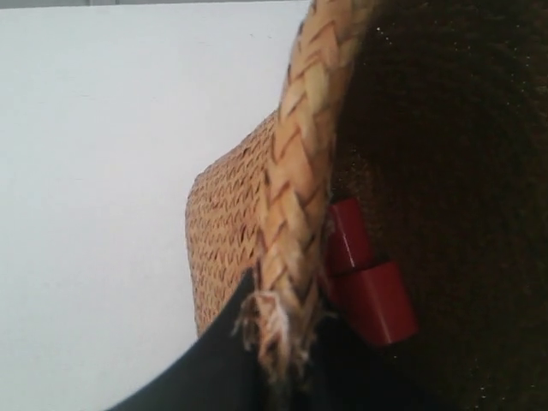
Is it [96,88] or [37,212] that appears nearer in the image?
[37,212]

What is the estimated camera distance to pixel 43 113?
0.443 meters

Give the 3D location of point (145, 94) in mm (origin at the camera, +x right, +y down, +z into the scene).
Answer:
(-148, -107, 493)

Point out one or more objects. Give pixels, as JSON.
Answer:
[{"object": "red cylinders", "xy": [368, 287]}]

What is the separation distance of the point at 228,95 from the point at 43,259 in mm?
277

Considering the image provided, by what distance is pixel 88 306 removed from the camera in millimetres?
355

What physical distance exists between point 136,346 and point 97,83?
0.969 feet

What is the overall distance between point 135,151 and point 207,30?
0.226m

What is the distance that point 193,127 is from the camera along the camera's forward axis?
0.487 meters

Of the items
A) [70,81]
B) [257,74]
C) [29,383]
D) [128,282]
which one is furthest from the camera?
[257,74]

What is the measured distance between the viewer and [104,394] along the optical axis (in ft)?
1.064

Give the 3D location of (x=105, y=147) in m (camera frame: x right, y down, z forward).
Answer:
(-0.174, -0.040, 0.441)

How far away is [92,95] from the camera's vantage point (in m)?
0.472

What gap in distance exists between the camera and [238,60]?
0.565 meters

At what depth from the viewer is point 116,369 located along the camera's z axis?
13.22 inches

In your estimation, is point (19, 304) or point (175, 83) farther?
point (175, 83)

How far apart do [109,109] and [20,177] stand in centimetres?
11.7

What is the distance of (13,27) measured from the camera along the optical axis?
492 mm
